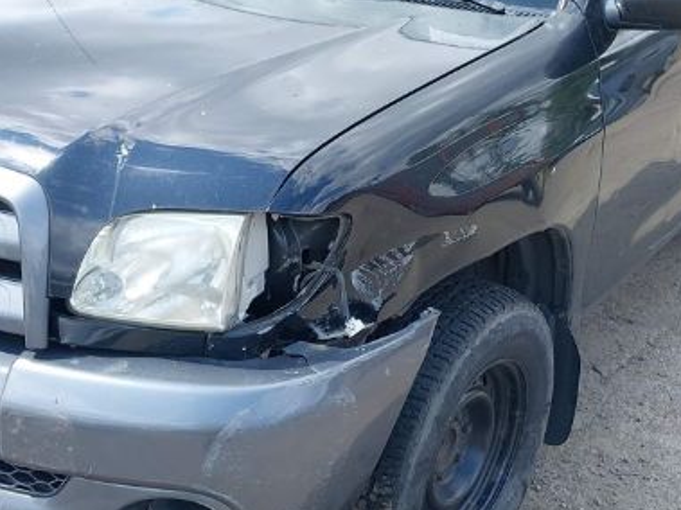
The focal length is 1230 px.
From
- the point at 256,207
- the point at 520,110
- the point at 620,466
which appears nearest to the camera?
the point at 256,207

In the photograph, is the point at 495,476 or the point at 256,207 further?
the point at 495,476

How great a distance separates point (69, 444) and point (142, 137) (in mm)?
581

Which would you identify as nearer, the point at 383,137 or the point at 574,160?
the point at 383,137

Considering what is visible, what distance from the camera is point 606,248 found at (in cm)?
346

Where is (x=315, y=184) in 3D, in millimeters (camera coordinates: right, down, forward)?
(-46, -130, 2251)

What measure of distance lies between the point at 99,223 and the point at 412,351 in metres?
0.66

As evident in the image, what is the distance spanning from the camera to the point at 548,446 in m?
3.74

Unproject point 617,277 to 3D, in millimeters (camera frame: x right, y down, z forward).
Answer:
(835, 68, 3699)

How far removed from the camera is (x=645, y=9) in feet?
10.1

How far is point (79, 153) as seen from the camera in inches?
89.2

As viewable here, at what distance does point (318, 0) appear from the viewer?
10.2ft

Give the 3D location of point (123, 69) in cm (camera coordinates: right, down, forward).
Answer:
(-46, -39, 260)

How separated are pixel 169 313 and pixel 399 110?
0.64 metres

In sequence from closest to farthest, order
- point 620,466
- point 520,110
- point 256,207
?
1. point 256,207
2. point 520,110
3. point 620,466

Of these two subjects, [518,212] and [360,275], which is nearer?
[360,275]

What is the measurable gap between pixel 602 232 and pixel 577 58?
1.81 ft

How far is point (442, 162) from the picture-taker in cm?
252

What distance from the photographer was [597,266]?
3.43 metres

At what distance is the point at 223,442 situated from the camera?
7.03 feet

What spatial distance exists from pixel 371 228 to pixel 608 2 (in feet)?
4.05

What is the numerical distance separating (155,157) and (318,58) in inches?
23.1

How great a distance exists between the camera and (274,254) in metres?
2.27
